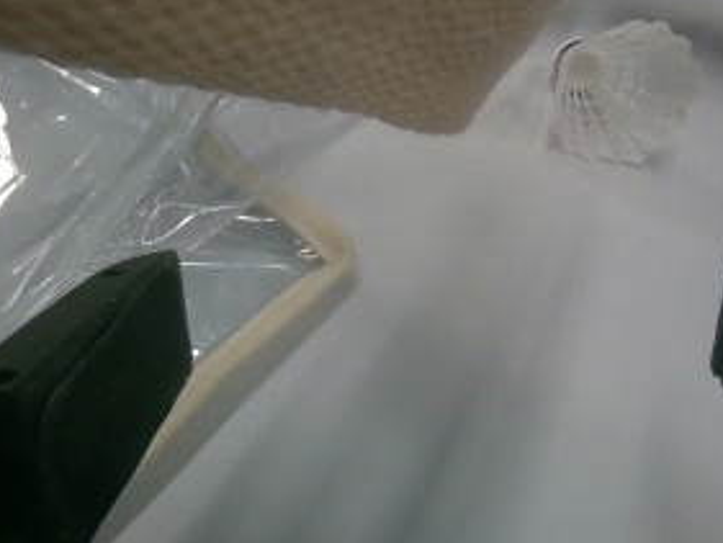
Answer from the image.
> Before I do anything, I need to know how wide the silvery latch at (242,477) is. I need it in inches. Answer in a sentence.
I don't see any silvery latch in this image.
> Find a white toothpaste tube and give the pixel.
I can't tell, because I don't see any white toothpaste tube.
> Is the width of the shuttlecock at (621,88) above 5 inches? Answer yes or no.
no
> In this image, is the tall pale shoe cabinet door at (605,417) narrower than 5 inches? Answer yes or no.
I can't tell, because I don't see any tall pale shoe cabinet door.
